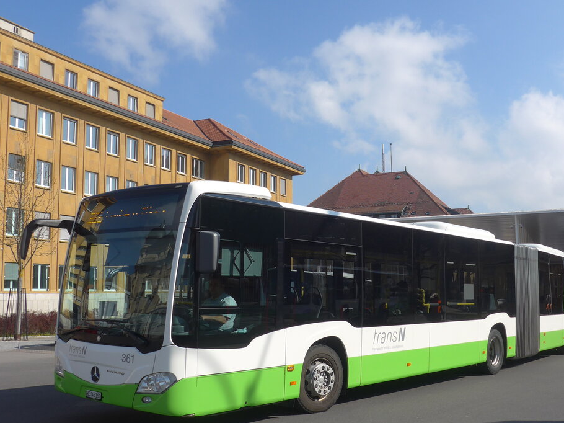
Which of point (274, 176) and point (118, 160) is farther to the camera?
point (274, 176)

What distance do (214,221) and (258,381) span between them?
6.29ft

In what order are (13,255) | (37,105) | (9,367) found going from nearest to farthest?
(9,367), (13,255), (37,105)

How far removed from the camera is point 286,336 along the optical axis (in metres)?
8.07

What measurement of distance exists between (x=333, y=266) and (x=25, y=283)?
97.5ft

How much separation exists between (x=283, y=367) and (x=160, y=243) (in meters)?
2.18

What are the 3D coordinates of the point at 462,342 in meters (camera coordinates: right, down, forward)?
(3.25, 2.35, 11.77)

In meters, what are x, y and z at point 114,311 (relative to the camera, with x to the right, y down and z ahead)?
(-1.81, 1.09, 7.27)

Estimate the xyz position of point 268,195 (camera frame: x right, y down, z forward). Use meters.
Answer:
(-0.17, -0.21, 8.47)

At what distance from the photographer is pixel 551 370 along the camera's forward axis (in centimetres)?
1339

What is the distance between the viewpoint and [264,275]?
26.0 feet

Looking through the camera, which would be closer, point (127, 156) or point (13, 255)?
point (13, 255)

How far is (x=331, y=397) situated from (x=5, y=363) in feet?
33.7

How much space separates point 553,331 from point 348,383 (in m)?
9.09

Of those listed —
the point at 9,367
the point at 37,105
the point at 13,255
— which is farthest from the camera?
the point at 37,105

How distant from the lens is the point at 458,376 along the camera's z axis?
12757 mm

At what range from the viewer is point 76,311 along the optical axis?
7.74 meters

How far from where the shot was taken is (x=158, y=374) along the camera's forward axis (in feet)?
22.4

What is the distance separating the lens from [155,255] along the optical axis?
7.16m

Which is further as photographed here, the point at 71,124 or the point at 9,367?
the point at 71,124

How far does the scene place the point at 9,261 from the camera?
33.9 metres

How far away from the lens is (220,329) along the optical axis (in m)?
7.28

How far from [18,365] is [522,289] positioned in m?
11.5
